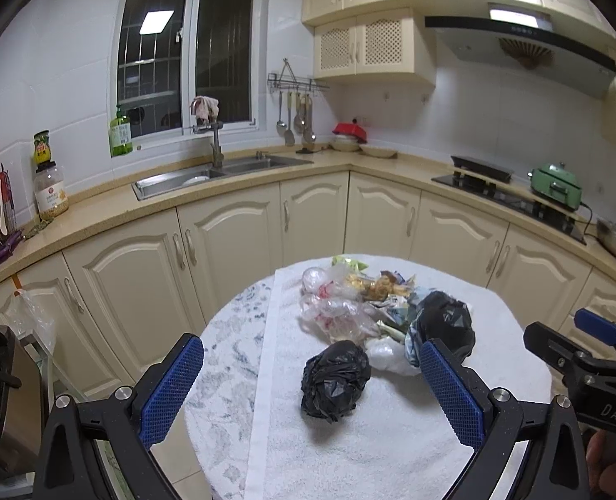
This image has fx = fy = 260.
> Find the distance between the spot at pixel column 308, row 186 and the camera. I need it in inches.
approx. 43.2 in
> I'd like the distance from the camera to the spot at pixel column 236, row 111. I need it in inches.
approx. 52.6 in
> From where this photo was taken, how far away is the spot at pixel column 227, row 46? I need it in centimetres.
approx. 111.7 cm
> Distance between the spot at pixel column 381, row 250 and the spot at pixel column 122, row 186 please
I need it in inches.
approx. 52.2 in
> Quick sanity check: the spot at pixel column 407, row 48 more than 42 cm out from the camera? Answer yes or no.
yes
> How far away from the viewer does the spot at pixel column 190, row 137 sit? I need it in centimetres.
approx. 117.8 cm
